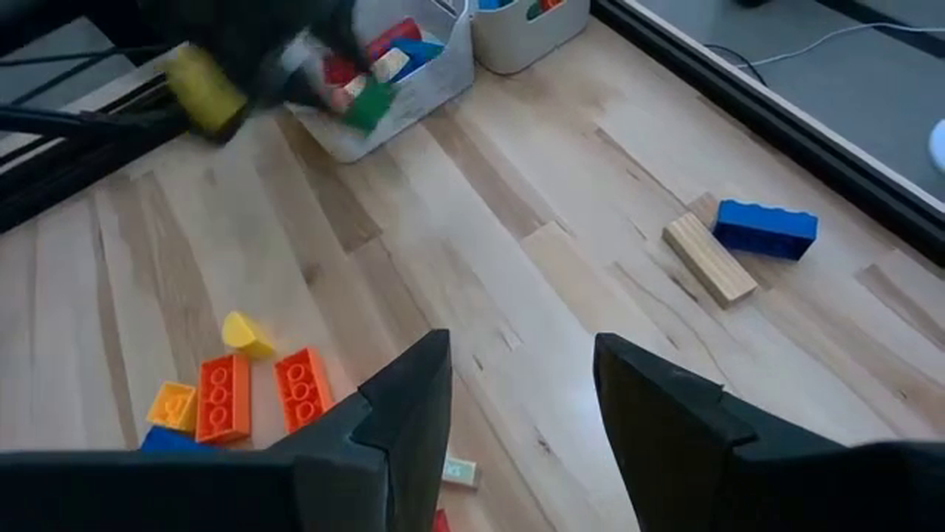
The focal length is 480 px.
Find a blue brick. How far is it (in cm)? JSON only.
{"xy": [767, 228], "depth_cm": 33.7}
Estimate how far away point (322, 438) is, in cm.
6.0
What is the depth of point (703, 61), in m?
0.443
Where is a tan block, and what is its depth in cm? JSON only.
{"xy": [709, 256], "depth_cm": 35.4}
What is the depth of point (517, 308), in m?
0.381
